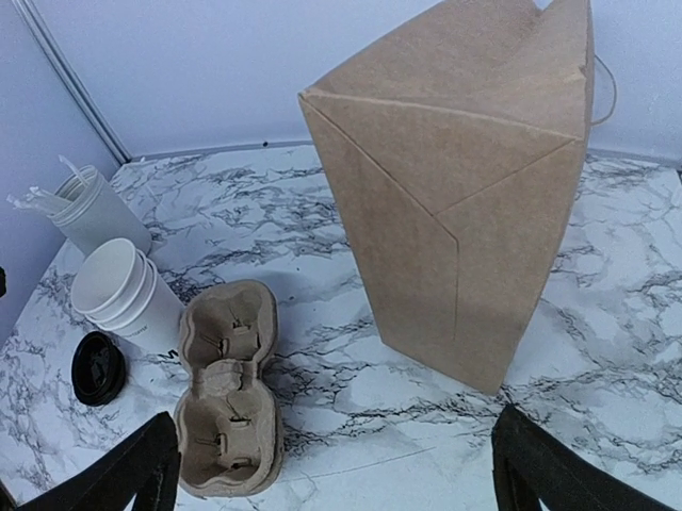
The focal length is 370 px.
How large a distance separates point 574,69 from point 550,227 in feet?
0.235

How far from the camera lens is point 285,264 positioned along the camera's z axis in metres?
0.448

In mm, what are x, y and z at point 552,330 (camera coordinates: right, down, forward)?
(213, 75, 308)

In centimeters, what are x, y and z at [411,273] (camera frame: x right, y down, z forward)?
(4.7, 1.2, 21.5)

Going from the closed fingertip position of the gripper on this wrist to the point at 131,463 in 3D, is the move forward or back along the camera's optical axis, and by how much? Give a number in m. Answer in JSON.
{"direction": "back", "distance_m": 0.026}

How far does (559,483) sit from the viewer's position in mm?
58

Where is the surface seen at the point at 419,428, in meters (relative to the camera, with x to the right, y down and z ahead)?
(0.076, 0.153, 0.290)

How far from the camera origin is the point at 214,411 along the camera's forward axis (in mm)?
318

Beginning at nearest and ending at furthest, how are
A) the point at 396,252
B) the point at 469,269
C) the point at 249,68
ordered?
the point at 469,269 < the point at 396,252 < the point at 249,68

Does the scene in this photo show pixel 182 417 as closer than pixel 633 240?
Yes

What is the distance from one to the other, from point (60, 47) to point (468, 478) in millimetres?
1032

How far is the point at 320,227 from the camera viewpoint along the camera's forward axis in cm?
47.1

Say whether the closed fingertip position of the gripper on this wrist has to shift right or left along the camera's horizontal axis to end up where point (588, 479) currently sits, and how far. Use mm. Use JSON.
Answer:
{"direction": "right", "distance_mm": 52}

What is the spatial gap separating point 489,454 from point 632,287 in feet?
0.768

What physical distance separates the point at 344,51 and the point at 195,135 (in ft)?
1.260

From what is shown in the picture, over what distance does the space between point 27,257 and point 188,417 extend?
1.983ft

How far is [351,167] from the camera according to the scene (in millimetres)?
173

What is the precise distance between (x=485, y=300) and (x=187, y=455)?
273 mm

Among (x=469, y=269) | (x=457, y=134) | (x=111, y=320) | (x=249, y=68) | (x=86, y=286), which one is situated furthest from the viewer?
(x=249, y=68)

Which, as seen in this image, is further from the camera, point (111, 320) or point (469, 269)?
point (111, 320)

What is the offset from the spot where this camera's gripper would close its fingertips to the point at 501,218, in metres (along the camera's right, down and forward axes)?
(0.068, -0.066, 0.046)

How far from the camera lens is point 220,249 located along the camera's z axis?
1.622 feet

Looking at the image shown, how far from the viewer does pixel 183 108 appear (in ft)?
2.146

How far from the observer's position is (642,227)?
0.338m

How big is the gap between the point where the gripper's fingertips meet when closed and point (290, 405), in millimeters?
263

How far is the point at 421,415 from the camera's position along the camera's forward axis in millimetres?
297
